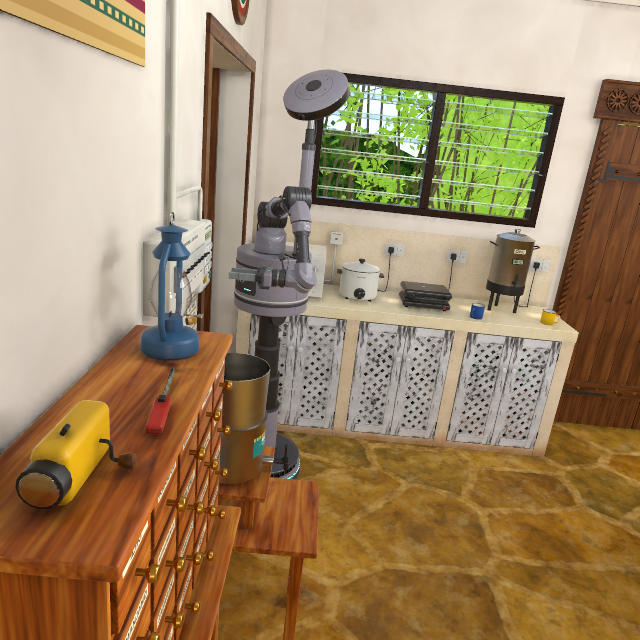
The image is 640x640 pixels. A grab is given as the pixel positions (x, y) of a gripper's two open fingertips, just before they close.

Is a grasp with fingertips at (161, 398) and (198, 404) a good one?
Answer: No

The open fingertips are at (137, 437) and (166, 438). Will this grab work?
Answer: No

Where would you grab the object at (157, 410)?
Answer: [[145, 415], [173, 416]]

